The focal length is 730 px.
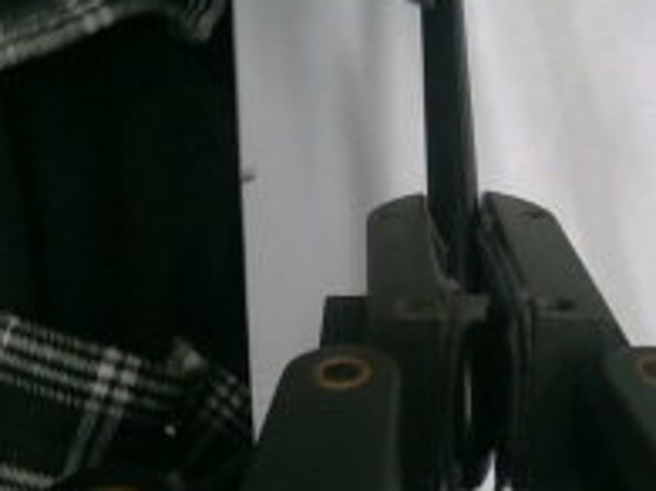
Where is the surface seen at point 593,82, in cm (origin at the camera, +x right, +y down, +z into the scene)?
(6.4, -3.9, 17.1)

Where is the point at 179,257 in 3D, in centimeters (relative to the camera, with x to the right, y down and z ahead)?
(-4.5, 0.3, 23.0)

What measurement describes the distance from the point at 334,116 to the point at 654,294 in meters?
0.09

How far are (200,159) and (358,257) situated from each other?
96 millimetres

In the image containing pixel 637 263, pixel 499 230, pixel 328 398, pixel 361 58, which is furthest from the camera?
pixel 361 58

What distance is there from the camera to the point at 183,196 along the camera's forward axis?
0.24 meters

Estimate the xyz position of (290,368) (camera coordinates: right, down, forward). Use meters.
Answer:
(-0.004, 0.012, 0.075)

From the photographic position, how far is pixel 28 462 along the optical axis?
18.6cm

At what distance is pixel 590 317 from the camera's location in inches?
2.99

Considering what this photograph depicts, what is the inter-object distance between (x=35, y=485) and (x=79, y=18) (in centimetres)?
13.6

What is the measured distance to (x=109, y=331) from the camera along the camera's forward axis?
0.21m

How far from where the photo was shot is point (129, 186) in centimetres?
23.5

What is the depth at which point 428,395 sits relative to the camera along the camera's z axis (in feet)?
0.26

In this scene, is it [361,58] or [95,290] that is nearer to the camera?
[361,58]

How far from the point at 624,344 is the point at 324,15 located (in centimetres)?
13.6

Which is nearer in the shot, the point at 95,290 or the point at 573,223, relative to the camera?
the point at 573,223

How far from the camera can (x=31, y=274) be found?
8.05 inches

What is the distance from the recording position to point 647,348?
7.5 centimetres

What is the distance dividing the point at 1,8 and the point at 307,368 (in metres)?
0.20

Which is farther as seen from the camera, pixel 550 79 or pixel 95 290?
pixel 95 290

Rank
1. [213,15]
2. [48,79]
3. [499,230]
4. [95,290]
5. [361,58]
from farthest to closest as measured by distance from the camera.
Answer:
[213,15] → [48,79] → [95,290] → [361,58] → [499,230]

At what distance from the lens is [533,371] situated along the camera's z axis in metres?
0.08

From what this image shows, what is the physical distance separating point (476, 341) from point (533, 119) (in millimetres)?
99
